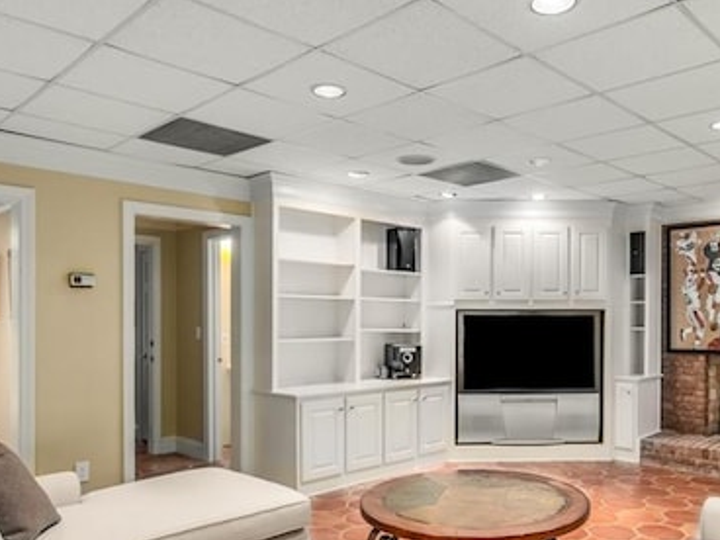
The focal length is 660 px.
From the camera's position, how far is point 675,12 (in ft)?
7.84

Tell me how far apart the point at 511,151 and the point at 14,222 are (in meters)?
3.27

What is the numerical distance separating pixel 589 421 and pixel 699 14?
4.62 m

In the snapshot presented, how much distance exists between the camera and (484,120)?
373 centimetres

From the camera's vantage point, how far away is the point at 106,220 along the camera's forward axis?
16.0 ft

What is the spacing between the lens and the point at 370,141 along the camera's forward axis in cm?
426

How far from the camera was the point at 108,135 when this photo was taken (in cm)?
432

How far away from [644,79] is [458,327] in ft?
12.0

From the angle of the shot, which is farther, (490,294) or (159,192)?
(490,294)

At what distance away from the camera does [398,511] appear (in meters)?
2.99

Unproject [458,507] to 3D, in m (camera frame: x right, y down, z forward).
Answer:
(0.47, 1.13, 3.03)

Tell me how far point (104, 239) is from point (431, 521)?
3181mm

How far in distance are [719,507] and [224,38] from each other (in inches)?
112

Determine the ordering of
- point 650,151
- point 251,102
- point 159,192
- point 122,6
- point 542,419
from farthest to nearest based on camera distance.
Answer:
point 542,419 → point 159,192 → point 650,151 → point 251,102 → point 122,6

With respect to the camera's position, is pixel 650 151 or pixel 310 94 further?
pixel 650 151

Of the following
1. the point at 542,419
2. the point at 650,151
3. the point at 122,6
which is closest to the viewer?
the point at 122,6

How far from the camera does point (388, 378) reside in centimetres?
623

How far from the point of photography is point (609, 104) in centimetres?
340

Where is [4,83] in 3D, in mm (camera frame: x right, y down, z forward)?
(-1673, -876, 3424)

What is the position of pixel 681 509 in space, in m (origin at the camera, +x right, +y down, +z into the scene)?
(2.34, 1.74, 4.49)

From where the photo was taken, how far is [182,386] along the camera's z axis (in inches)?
274

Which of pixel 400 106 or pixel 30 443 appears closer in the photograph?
pixel 400 106

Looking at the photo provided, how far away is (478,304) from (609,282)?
1275 millimetres
